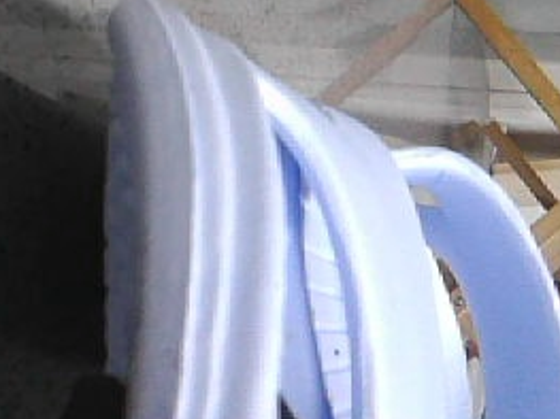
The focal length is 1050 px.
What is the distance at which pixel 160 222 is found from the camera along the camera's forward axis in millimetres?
100

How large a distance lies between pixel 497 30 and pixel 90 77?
0.69 metres

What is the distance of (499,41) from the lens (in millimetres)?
864

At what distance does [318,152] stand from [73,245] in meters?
0.09

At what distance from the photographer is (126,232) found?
0.12 meters

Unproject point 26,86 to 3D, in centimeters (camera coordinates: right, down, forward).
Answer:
(-4.9, -2.4, 20.0)

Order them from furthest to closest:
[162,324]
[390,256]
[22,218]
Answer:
[22,218] > [390,256] > [162,324]

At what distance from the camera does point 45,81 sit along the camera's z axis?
0.680 ft

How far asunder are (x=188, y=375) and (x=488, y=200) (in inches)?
7.23

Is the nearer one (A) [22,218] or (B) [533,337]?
(A) [22,218]

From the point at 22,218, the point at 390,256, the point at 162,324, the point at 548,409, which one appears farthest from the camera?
the point at 548,409

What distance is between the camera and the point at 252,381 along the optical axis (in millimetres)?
94

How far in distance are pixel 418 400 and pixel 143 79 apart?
0.08 metres

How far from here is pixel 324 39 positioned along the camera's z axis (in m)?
0.44

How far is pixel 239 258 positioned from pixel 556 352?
0.19 metres

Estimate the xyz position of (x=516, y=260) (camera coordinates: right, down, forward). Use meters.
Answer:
(0.059, 0.013, 0.271)

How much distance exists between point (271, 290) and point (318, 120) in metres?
0.07

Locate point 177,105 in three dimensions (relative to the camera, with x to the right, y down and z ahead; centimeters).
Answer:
(-1.1, -1.1, 10.9)

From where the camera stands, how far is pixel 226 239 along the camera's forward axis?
9.9cm

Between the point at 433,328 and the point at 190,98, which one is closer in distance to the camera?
the point at 190,98

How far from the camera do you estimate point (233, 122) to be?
10.8 cm

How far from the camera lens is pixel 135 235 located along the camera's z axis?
0.10 metres
